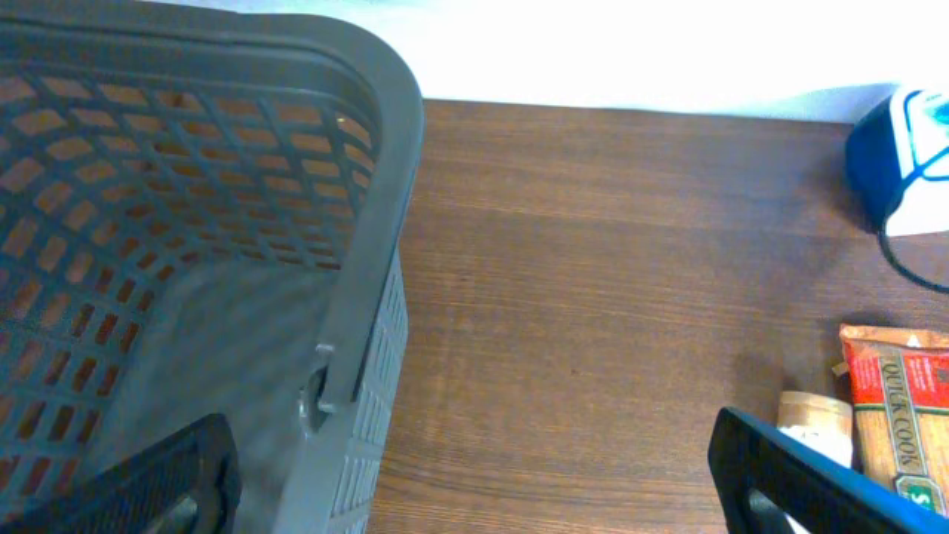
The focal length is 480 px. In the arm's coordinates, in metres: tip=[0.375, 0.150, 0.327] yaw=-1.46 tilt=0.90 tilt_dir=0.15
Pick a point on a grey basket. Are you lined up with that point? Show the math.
Grey basket: pixel (212, 131)
Where the gripper would land, going straight down: (493, 483)
Gap right in the picture ≈ -0.172 m
Gap up in the picture ≈ 0.195 m
Picture right, in the arm's axes = (cos(yaw), sin(yaw)) = (cos(-1.46), sin(-1.46)) = (0.111, -0.994)
Picture up, in the arm's axes = (-sin(yaw), cos(yaw)) = (0.994, 0.111)
Move = gap right × picture right + gap up × picture up = -0.172 × (0.111, -0.994) + 0.195 × (0.994, 0.111) = (0.175, 0.193) m
New position = tip + move = (0.375, 0.150) + (0.175, 0.193) = (0.550, 0.343) m
Length of the move = √(0.175² + 0.193²) = 0.261 m
Lined up (within 0.02 m)? 0.261 ≥ 0.02, so no
